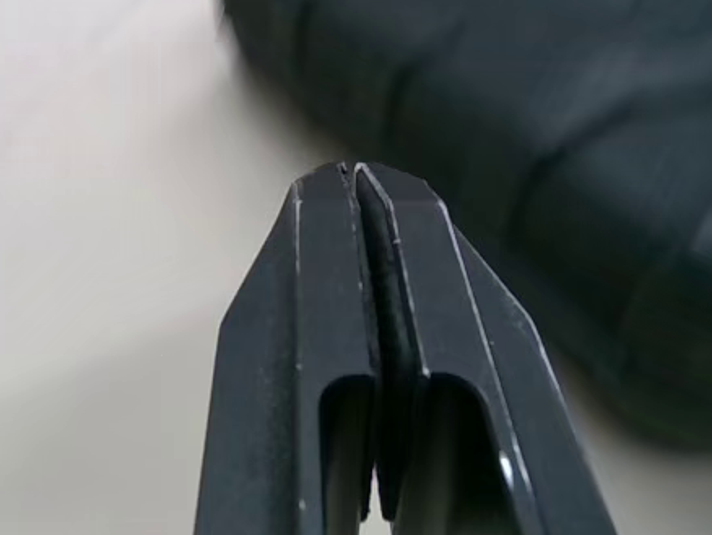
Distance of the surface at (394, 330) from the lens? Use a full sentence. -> The range from the camera to the surface at (394, 330) is 6.3 cm.
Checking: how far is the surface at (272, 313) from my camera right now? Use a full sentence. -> The surface at (272, 313) appears at a camera distance of 6.4 cm.
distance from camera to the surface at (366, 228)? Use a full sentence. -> The photo places the surface at (366, 228) at a depth of 7.6 cm.
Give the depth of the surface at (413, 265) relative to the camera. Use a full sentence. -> The depth of the surface at (413, 265) is 6.7 cm.
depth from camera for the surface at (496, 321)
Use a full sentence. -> The camera sees the surface at (496, 321) at a depth of 6.4 cm.
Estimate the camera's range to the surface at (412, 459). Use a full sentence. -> The camera is separated from the surface at (412, 459) by 6.4 cm.
